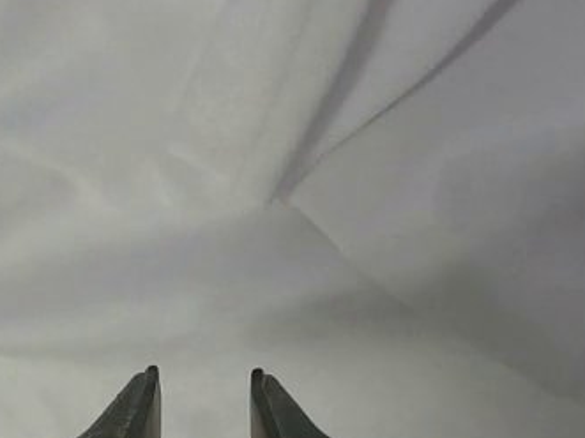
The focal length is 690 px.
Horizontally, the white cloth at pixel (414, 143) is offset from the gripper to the right.
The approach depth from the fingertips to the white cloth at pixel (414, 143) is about 3 centimeters.
